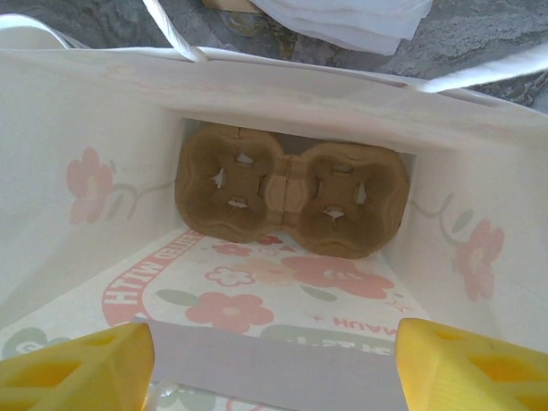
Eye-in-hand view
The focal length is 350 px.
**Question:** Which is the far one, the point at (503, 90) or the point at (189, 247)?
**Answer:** point at (503, 90)

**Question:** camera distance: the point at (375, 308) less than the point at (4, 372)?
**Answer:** no

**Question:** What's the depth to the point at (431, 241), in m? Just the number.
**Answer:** 0.243

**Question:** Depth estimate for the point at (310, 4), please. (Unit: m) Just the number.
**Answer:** 0.288

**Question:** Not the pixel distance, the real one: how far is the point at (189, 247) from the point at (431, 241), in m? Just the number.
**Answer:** 0.184

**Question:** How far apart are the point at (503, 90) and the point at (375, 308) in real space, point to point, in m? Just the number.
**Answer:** 0.265

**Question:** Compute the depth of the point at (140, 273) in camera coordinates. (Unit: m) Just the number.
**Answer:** 0.220

